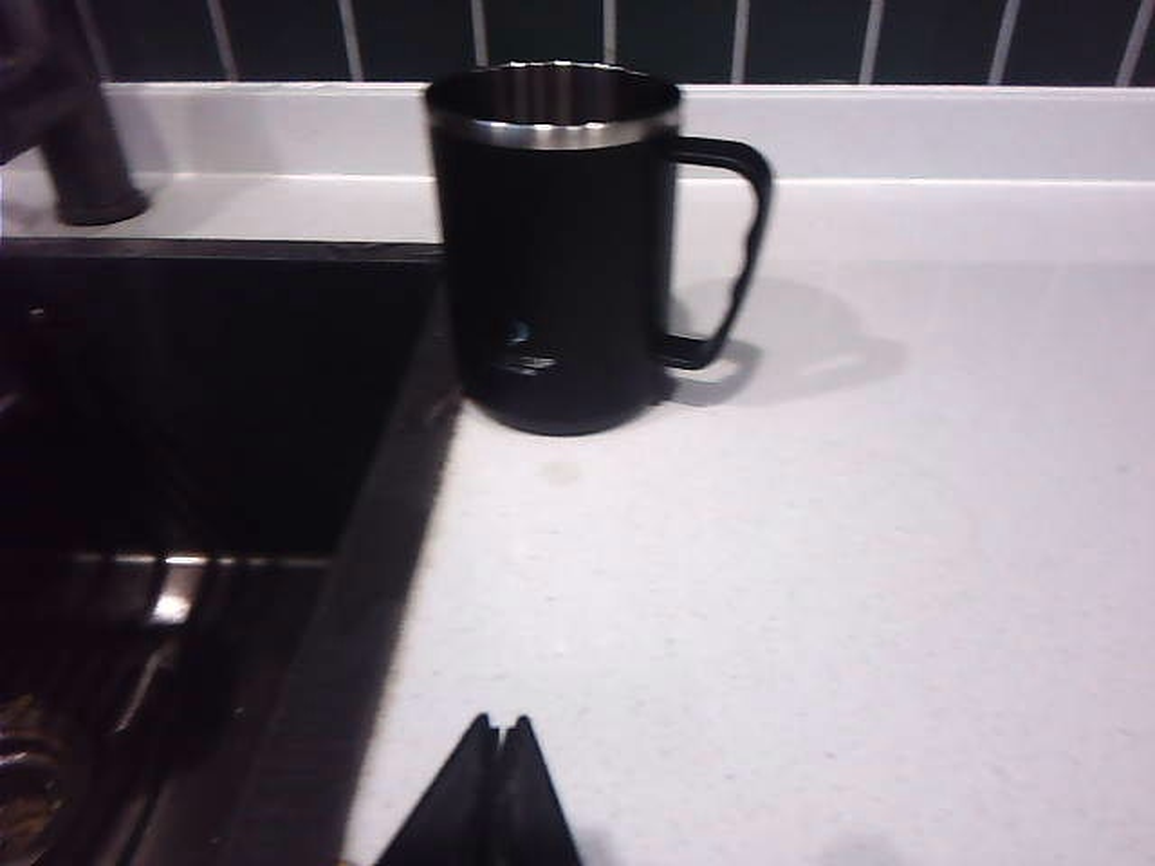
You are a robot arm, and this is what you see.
- Of the faucet and the mug, how many sit further left in the photo than the mug: none or one?
- one
- Should the operator aim the camera further right or left to frame the faucet in the middle?
- left
- Is it correct to say that the faucet sits farther from the camera than the mug?
- yes
